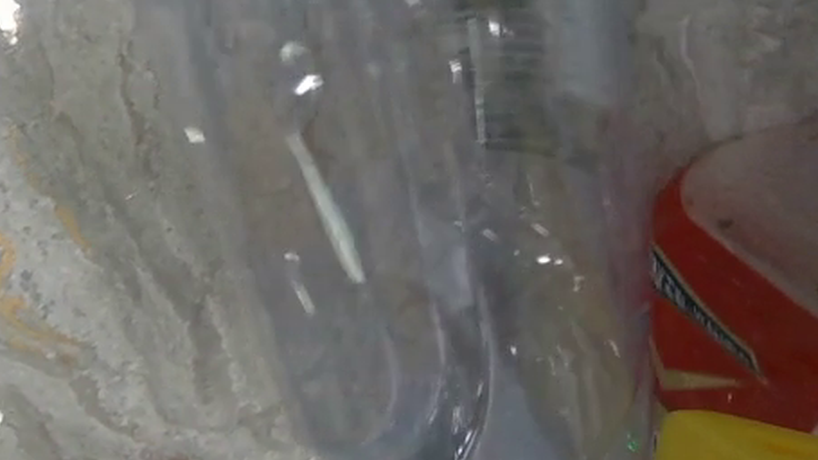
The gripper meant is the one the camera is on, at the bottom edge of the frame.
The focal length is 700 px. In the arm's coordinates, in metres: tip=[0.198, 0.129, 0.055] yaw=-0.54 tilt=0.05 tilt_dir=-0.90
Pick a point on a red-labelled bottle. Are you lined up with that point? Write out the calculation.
Red-labelled bottle: at (754, 291)
Going straight down, the gripper lands at: (300, 270)
Gap right in the image ~ 0.062 m
Gap up in the image ~ 0.016 m, ignoring height (the point only appears below the landing spot because of the viewpoint)
Image right, in the arm's axes = (cos(yaw), sin(yaw)) = (cos(-0.54), sin(-0.54)) = (0.858, -0.514)
Image up, in the arm's axes = (-sin(yaw), cos(yaw)) = (0.514, 0.858)
Move = gap right * image right + gap up * image up = 0.062 * (0.858, -0.514) + 0.016 * (0.514, 0.858) = (0.061, -0.018) m
Target = tip + move = (0.198, 0.129) + (0.061, -0.018) = (0.259, 0.111) m
Distance to move = sqrt(0.061**2 + (-0.018)**2) = 0.064 m
Lined up (within 0.02 m)? 0.064 >= 0.02, so no
